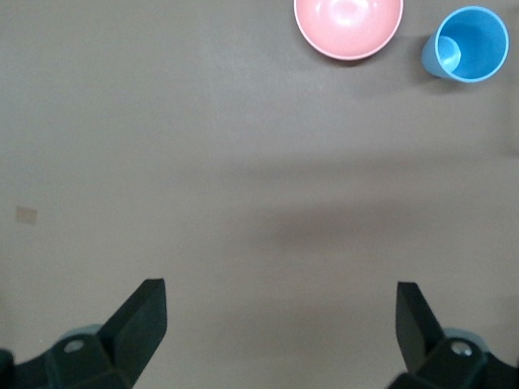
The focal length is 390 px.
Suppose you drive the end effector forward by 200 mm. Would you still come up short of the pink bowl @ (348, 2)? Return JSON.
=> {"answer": true}
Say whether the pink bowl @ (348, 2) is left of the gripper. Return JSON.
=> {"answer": false}
